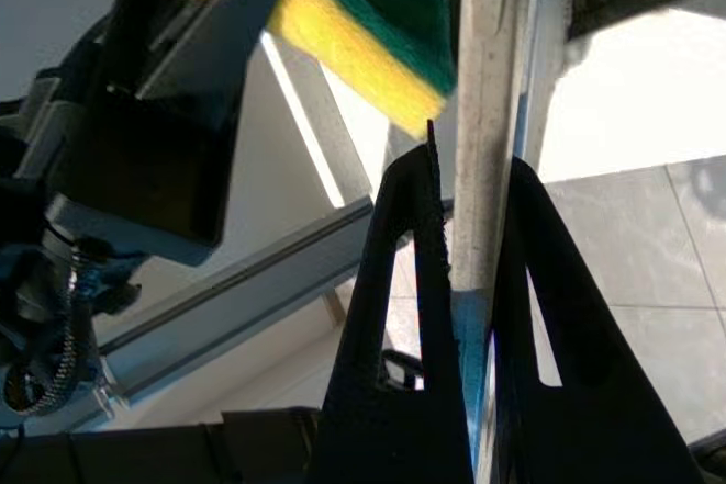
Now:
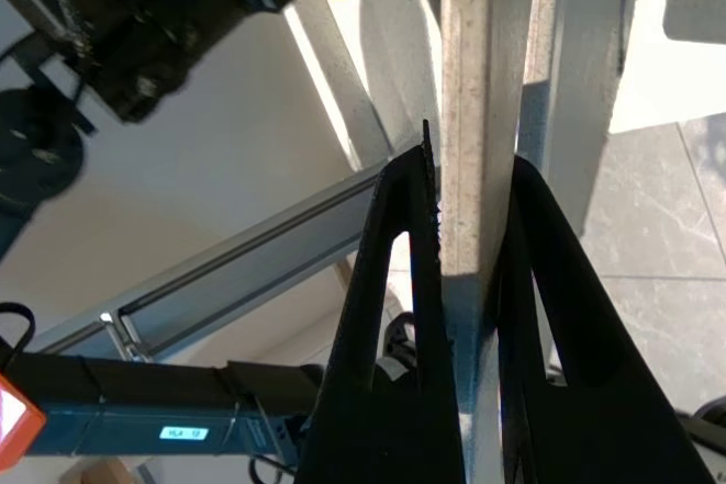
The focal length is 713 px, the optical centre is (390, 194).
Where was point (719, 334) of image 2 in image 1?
[705, 362]
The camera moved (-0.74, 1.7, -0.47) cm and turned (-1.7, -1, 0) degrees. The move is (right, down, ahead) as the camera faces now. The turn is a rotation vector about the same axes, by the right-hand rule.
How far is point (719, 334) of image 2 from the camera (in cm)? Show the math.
Match in image 1: (705, 362)
Lens distortion: small
Corrected for the turn = (705, 362) rotated by (1.7, 1, 0) degrees = (718, 341)
Shift in y = 341 - 334 = 7 px, too small to triangulate
Depth ≈ 161.6 cm
